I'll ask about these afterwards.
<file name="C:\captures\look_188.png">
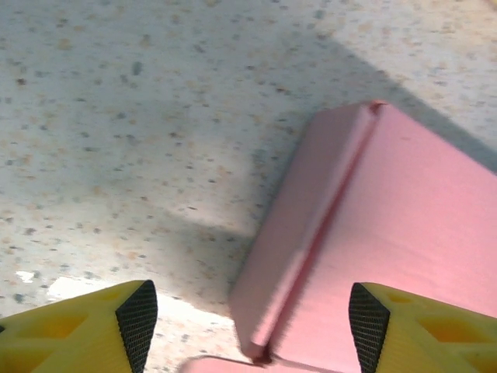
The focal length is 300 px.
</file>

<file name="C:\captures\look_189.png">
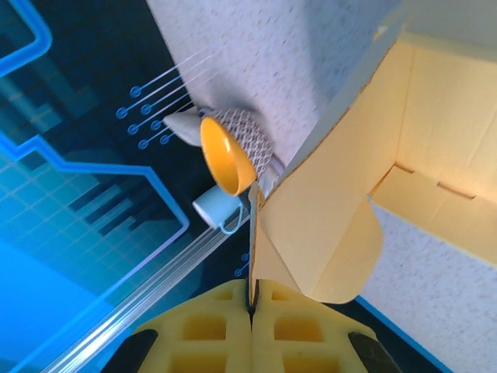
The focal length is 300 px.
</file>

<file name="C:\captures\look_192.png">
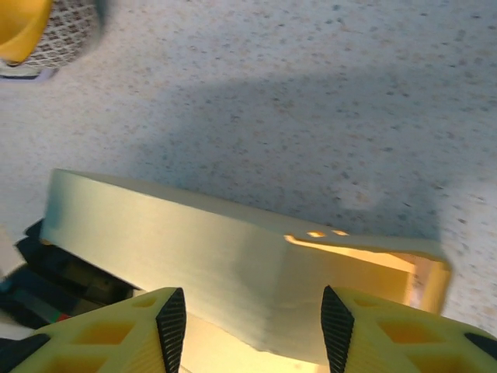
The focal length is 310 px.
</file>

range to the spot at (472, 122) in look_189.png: 16.7 cm
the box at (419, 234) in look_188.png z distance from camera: 12.2 cm
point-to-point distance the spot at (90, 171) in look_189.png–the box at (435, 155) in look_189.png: 51.9 cm
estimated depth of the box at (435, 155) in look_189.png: 19.9 cm
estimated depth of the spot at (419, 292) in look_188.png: 12.7 cm
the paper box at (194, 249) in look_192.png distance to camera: 11.7 cm
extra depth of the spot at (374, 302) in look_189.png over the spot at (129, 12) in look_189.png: 9.5 cm
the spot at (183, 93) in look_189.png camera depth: 56.5 cm
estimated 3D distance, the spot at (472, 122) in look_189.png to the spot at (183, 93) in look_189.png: 48.8 cm
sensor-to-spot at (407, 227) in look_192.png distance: 16.8 cm
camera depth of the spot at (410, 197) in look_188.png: 11.8 cm
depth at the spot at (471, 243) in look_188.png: 13.3 cm
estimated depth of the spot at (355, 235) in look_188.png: 11.3 cm
